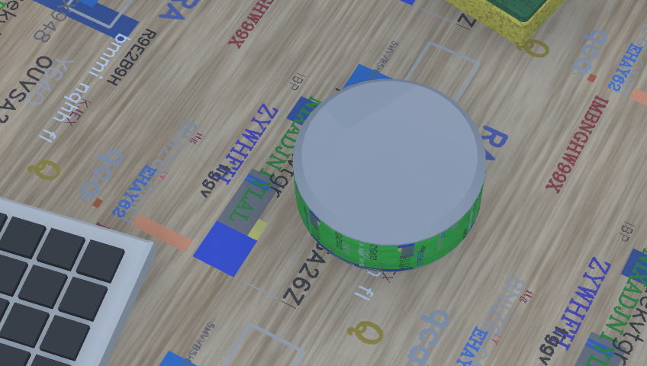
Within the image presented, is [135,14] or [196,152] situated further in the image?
[135,14]

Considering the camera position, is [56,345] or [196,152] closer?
[56,345]

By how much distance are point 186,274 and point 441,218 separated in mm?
118

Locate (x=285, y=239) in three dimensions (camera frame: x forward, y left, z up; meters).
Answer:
(0.598, 0.017, -0.025)

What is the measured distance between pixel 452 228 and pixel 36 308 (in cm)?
18.2

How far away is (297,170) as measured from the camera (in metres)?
0.578

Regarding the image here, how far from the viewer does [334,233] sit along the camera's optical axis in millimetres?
568

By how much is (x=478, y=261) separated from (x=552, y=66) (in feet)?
0.371

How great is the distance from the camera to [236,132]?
627mm

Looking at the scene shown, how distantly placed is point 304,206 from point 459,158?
7.1 cm

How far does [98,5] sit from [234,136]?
10.7 cm

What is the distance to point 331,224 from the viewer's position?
565mm

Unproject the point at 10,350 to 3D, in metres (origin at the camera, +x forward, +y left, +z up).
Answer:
(0.556, 0.132, -0.071)

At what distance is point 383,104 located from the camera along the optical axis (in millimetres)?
590

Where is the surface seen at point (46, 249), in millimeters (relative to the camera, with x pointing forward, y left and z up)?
(579, 121, -29)

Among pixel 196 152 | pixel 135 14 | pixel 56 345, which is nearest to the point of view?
pixel 56 345

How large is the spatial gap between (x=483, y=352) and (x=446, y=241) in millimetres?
50

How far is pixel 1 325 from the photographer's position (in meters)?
0.565

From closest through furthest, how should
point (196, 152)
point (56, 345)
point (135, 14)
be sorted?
1. point (56, 345)
2. point (196, 152)
3. point (135, 14)

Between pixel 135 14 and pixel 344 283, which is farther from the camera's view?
pixel 135 14

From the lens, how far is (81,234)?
1.923 feet

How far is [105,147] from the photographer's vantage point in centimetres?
62.5

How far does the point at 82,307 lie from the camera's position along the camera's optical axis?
565 mm
